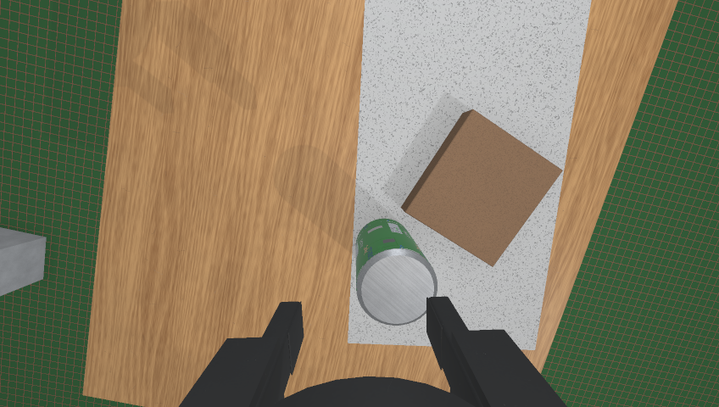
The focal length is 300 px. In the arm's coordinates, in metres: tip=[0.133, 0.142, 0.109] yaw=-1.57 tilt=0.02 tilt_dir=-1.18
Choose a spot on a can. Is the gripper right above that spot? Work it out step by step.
Can: pixel (392, 274)
Spot straight below the gripper: (359, 228)
Gap right in the image ≈ 0.024 m
Gap up in the image ≈ -0.007 m
Image right, in the arm's axes = (cos(yaw), sin(yaw)) = (cos(-1.57), sin(-1.57)) = (0.001, -1.000)
Image up, in the arm's axes = (-sin(yaw), cos(yaw)) = (1.000, 0.001)
Move = gap right * image right + gap up * image up = 0.024 * (0.001, -1.000) + (-0.007) * (1.000, 0.001) = (-0.007, -0.024) m
Goal = tip + move = (0.133, 0.142) + (-0.007, -0.024) = (0.126, 0.118) m
Length of the move = sqrt((-0.007)^2 + (-0.024)^2) = 0.025 m
Lined up (within 0.02 m)? 0.025 >= 0.02, so no
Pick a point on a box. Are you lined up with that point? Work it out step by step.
Box: pixel (481, 187)
Spot straight below the gripper: (359, 228)
Gap right in the image ≈ 0.130 m
Gap up in the image ≈ 0.048 m
Image right, in the arm's axes = (cos(yaw), sin(yaw)) = (cos(-1.57), sin(-1.57)) = (0.001, -1.000)
Image up, in the arm's axes = (-sin(yaw), cos(yaw)) = (1.000, 0.001)
Move = gap right * image right + gap up * image up = 0.130 * (0.001, -1.000) + 0.048 * (1.000, 0.001) = (0.048, -0.130) m
Goal = tip + move = (0.133, 0.142) + (0.048, -0.130) = (0.181, 0.012) m
Length of the move = sqrt(0.048^2 + (-0.130)^2) = 0.139 m
Lined up (within 0.02 m)? 0.139 >= 0.02, so no
